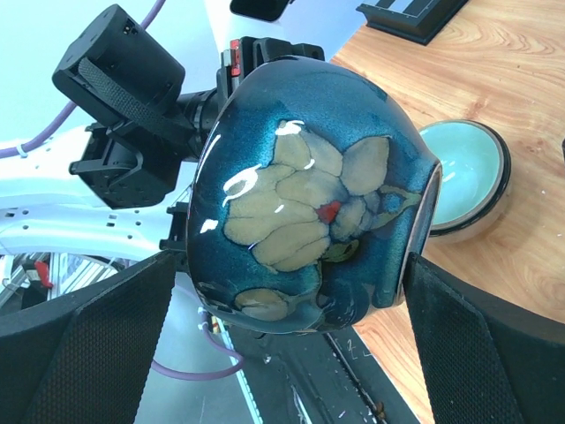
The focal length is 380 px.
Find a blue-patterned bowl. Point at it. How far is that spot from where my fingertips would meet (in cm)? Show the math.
Where the fingertips would meet: pixel (287, 259), depth ≈ 14.9 cm
Blue-patterned bowl: pixel (318, 178), depth ≈ 11.8 cm
Forward = object depth - fingertip depth = 11.8 - 14.9 = -3.1 cm
Right of the fingertips ≈ 1.1 cm
Down from the fingertips ≈ -2.9 cm
Total distance = √(forward² + right² + down²) = √((-3.1)² + 1.1² + (-2.9)²) = 4.4 cm
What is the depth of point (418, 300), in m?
0.129
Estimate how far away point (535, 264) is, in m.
0.344
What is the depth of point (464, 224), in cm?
33.0
